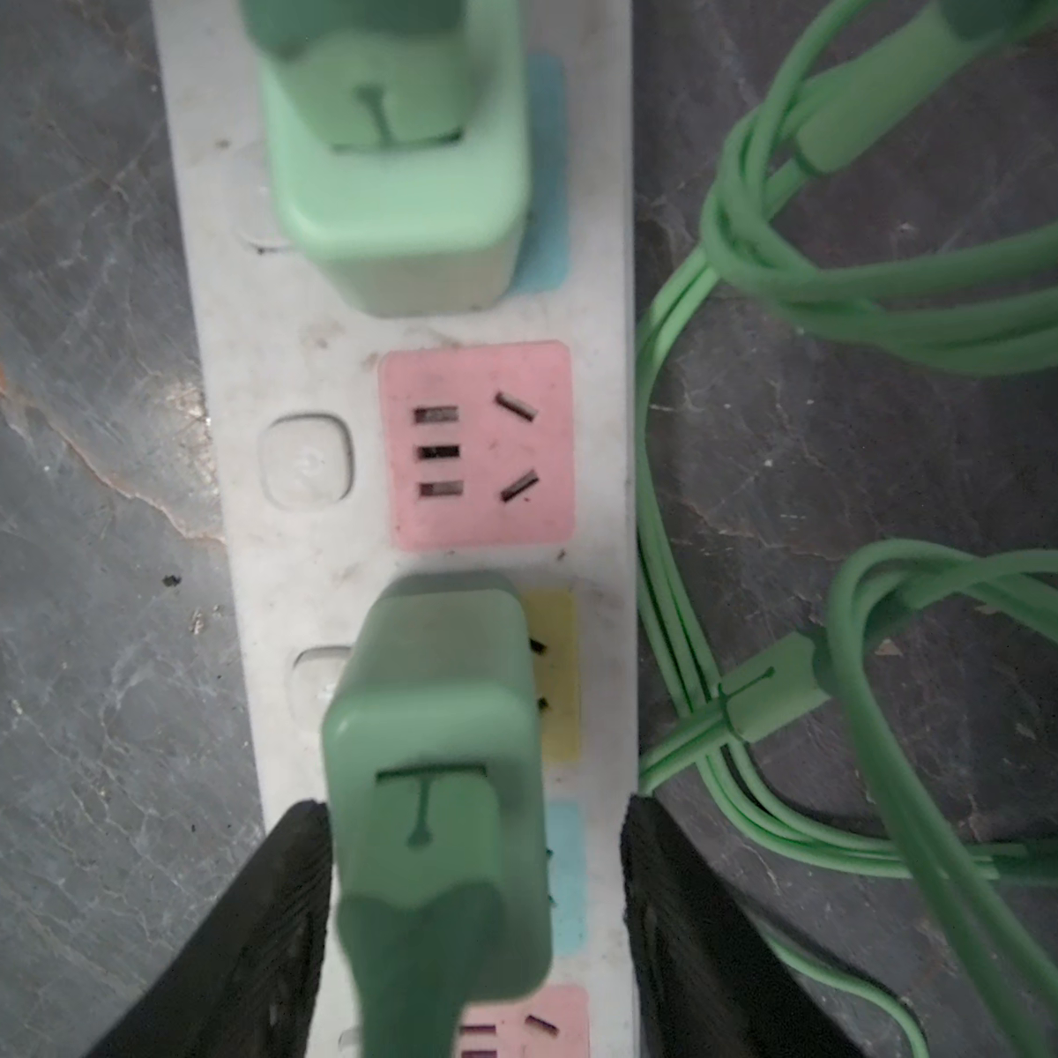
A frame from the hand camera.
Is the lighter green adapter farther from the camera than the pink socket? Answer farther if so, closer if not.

Closer

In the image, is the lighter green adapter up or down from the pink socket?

Up

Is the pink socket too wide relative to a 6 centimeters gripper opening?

No

